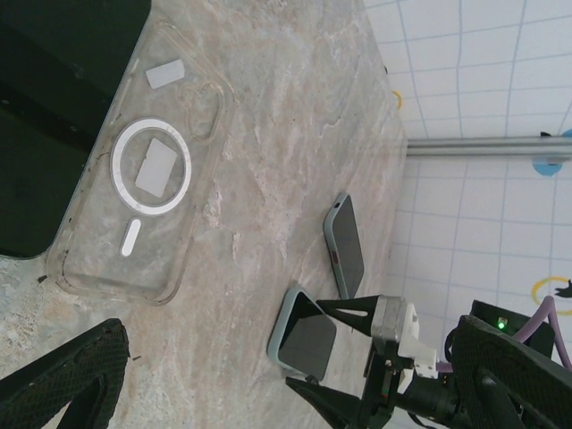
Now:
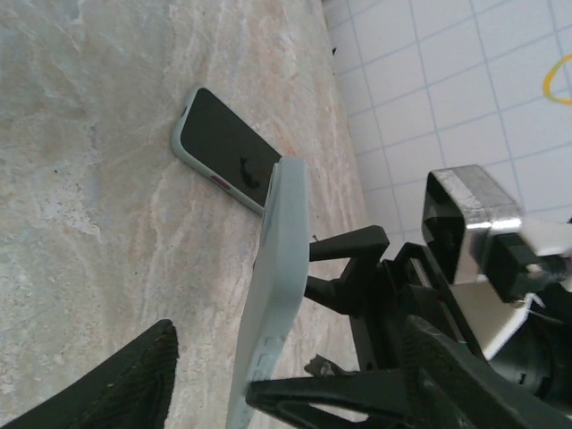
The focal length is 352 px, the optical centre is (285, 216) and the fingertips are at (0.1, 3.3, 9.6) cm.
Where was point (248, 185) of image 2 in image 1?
[345, 266]
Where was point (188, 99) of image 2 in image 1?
[340, 199]
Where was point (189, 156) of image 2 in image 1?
[331, 234]
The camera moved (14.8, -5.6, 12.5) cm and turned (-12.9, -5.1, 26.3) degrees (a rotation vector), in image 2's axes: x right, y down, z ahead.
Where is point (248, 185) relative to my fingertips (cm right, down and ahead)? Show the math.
Match in image 1: (345, 266)
Lens distortion: small
Corrected for the turn = (345, 266) rotated by (12.9, 5.1, -26.3) degrees = (375, 150)
Disparity in x = 375 - 248 = 127 px
Pixels from centre = 375 - 285 = 90 px
Depth = (focal length * move right - pixels from centre * move ahead) / disparity = (352 * 14.8 - 90 * 12.5) / 127 = (5209.6 - 1125) / 127 = 4084.6 / 127 = 32.2 cm
Right of the camera = (x - centre x) * depth / focal length = (248 - 285) * 32.2 / 352 = -3.4 cm
Down from the camera = (y - centre y) * depth / focal length = (185 - 216) * 32.2 / 352 = -2.8 cm
From the fingertips = (right, down, depth) - fingertips = (-3.4, -2.8, 32.2) - (0.1, 3.3, 9.6) = (-3.5, -6.1, 22.6) cm
Between the fingers? no
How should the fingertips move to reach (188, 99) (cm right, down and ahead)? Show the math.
Match in image 1: (340, 199)
Lens distortion: small
Corrected for the turn = (340, 199) rotated by (12.9, 5.1, -26.3) degrees = (342, 87)
Disparity in x = 342 - 188 = 154 px
Pixels from centre = 342 - 285 = 57 px
Depth = (focal length * move right - pixels from centre * move ahead) / disparity = (352 * 14.8 - 57 * 12.5) / 154 = (5209.6 - 712.5) / 154 = 4497.1 / 154 = 29.2 cm
Right of the camera = (x - centre x) * depth / focal length = (188 - 285) * 29.2 / 352 = -8.0 cm
Down from the camera = (y - centre y) * depth / focal length = (99 - 216) * 29.2 / 352 = -9.7 cm
From the fingertips = (right, down, depth) - fingertips = (-8.0, -9.7, 29.2) - (0.1, 3.3, 9.6) = (-8.1, -13.0, 19.6) cm
Between the fingers? no
